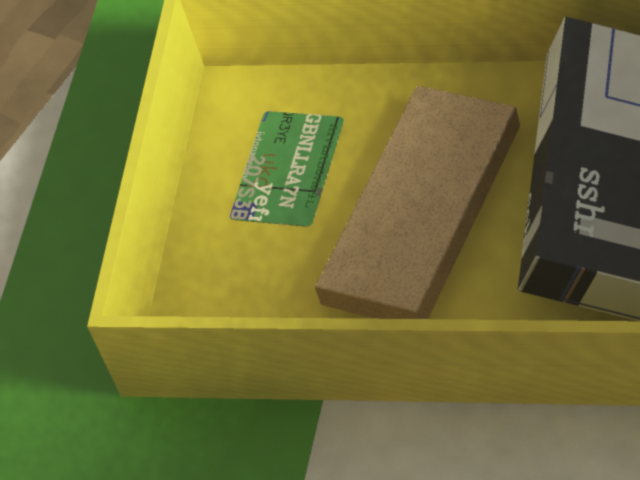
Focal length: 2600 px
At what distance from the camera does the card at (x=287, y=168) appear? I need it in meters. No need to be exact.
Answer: 1.6
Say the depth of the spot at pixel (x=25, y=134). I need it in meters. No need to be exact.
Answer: 1.7
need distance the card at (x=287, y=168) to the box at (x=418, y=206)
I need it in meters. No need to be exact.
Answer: 0.1
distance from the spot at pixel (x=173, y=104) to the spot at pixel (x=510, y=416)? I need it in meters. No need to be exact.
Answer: 0.3
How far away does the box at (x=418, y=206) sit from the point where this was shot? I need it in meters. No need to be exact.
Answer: 1.6
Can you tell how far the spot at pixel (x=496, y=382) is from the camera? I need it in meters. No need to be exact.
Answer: 1.5
